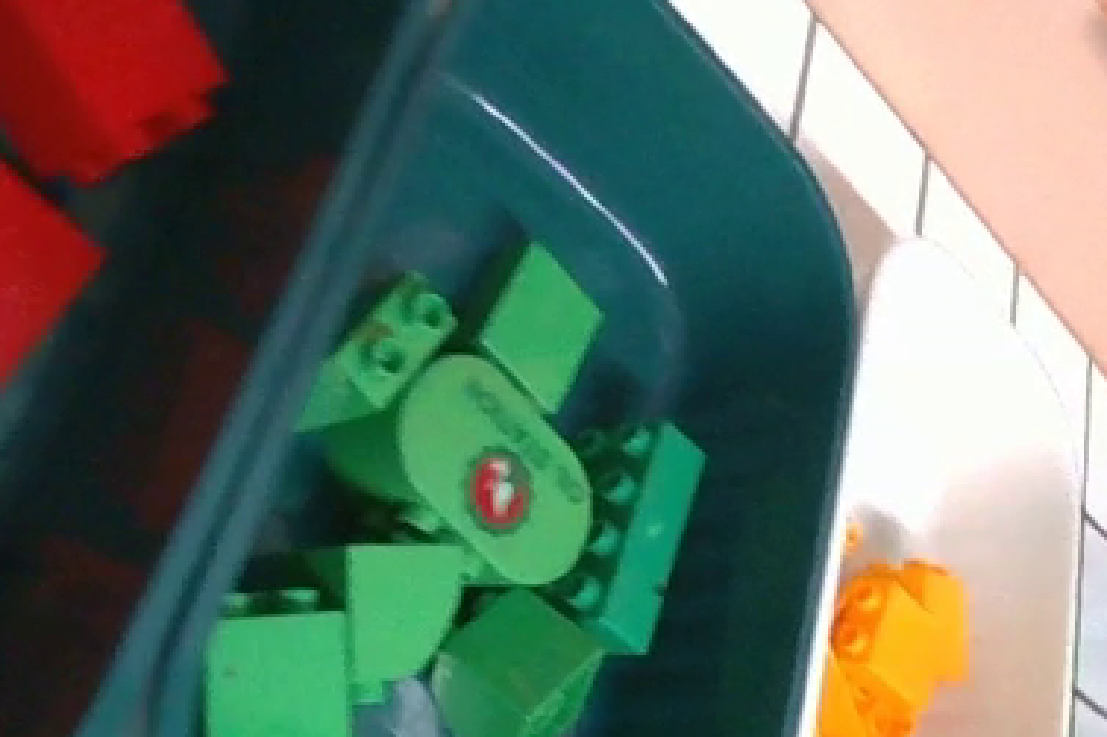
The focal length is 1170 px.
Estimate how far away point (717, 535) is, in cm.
33.9
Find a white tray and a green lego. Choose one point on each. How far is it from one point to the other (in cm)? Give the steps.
White tray: pixel (958, 447), depth ≈ 47.9 cm
Green lego: pixel (515, 673), depth ≈ 28.2 cm
Gap across the image ≈ 17.4 cm
Depth gap = 47.9 - 28.2 = 19.7 cm
Distance = √(gap across the image² + depth gap²) = √(17.4² + 19.7²) = 26.3 cm
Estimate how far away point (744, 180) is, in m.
0.343
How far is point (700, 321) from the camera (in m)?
0.376
